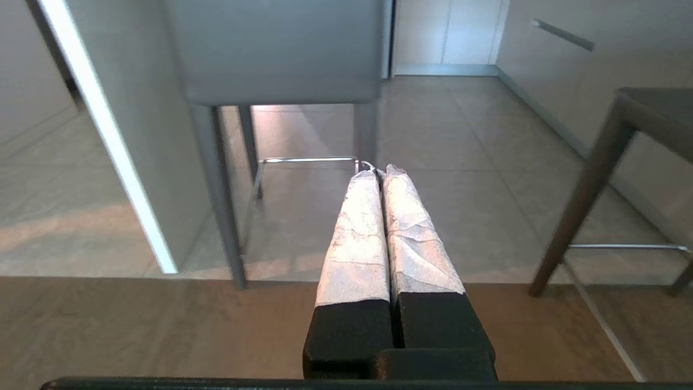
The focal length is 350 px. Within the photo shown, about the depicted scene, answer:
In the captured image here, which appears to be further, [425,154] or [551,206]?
[425,154]

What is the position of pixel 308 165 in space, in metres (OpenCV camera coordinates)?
(-0.172, -0.149, 1.527)

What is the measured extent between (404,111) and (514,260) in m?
1.19

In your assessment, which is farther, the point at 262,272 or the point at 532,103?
the point at 532,103

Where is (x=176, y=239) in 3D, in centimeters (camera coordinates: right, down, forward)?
(-49.8, 11.5, 100.9)

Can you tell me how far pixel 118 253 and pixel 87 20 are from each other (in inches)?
27.79

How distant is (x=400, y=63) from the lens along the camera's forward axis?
2.48 metres

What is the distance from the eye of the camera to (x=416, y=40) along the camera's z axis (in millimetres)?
2372

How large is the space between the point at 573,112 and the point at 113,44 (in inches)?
67.40

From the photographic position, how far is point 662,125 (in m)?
0.55

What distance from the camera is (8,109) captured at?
1.56m

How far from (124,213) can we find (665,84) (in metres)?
1.85

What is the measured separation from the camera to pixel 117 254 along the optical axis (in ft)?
3.55

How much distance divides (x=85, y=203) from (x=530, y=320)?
153.4 centimetres

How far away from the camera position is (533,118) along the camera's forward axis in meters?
1.91

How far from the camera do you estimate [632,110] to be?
0.61 m

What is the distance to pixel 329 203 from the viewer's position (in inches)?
51.33

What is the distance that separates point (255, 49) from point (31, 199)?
1290 mm

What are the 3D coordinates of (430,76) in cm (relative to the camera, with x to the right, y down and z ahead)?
(59.2, -89.1, 251.8)

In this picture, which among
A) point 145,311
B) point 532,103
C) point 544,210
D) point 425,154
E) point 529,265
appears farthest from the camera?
point 532,103

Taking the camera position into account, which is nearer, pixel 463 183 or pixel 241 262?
pixel 241 262

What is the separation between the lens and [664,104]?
1.947ft

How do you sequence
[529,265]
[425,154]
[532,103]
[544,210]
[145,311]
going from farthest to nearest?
[532,103] → [425,154] → [544,210] → [529,265] → [145,311]
